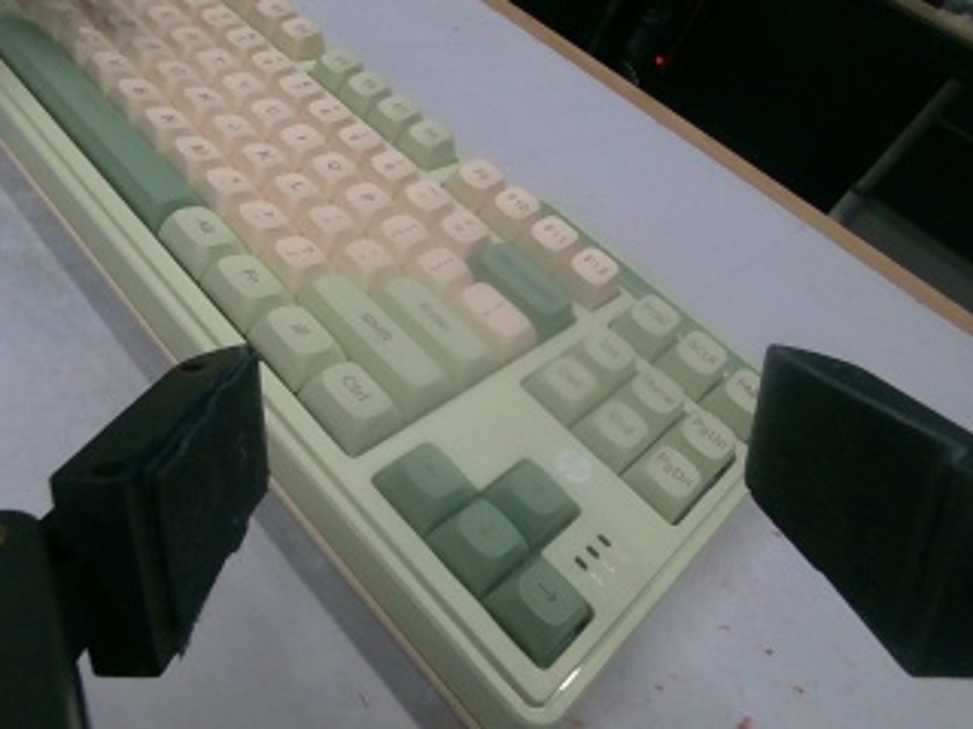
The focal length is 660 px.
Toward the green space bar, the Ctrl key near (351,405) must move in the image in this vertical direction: up.
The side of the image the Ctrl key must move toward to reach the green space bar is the left.
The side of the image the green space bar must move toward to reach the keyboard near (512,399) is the right.
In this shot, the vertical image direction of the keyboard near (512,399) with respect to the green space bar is down.
